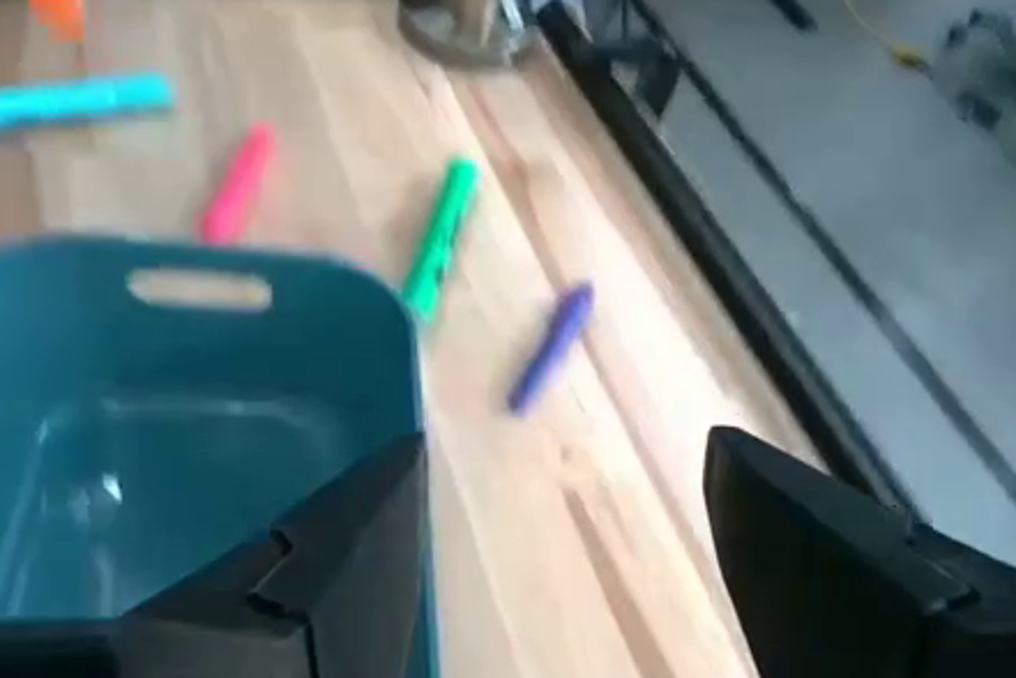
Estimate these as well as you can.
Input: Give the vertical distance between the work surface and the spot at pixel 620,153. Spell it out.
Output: zero centimetres
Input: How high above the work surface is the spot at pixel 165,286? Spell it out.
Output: five centimetres
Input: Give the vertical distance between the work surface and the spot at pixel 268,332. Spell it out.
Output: five centimetres
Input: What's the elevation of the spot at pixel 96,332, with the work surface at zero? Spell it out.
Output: four centimetres
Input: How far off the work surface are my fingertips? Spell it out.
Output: nineteen centimetres
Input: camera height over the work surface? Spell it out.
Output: twenty-eight centimetres
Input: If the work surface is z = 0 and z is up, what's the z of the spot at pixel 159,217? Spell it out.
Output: zero centimetres
